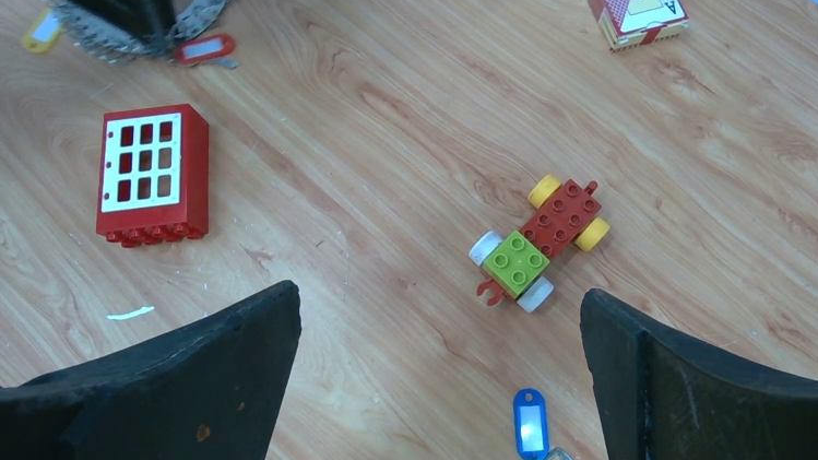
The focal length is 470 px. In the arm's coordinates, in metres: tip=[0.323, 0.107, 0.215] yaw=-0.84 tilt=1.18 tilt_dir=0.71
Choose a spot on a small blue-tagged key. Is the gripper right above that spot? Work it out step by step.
Small blue-tagged key: at (532, 438)
Going straight down, the gripper lands at: (438, 344)
Gap right in the image ≈ 0.066 m
Gap up in the image ≈ -0.064 m
Image right, in the arm's axes = (cos(yaw), sin(yaw)) = (cos(-0.84), sin(-0.84)) = (0.667, -0.745)
Image up, in the arm's axes = (-sin(yaw), cos(yaw)) = (0.745, 0.667)
Move = gap right * image right + gap up * image up = 0.066 * (0.667, -0.745) + (-0.064) * (0.745, 0.667) = (-0.004, -0.092) m
New position = tip + move = (0.323, 0.107) + (-0.004, -0.092) = (0.319, 0.015) m
Length of the move = sqrt((-0.004)^2 + (-0.092)^2) = 0.092 m
Lined up (within 0.02 m)? 0.092 >= 0.02, so no
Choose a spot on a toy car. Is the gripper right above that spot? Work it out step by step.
Toy car: at (512, 258)
Going straight down, the gripper lands at: (438, 344)
Gap right in the image ≈ 0.049 m
Gap up in the image ≈ 0.052 m
Image right, in the arm's axes = (cos(yaw), sin(yaw)) = (cos(-0.84), sin(-0.84)) = (0.667, -0.745)
Image up, in the arm's axes = (-sin(yaw), cos(yaw)) = (0.745, 0.667)
Move = gap right * image right + gap up * image up = 0.049 * (0.667, -0.745) + 0.052 * (0.745, 0.667) = (0.071, -0.002) m
New position = tip + move = (0.323, 0.107) + (0.071, -0.002) = (0.394, 0.105) m
Length of the move = sqrt(0.071^2 + (-0.002)^2) = 0.071 m
Lined up (within 0.02 m)? 0.071 >= 0.02, so no
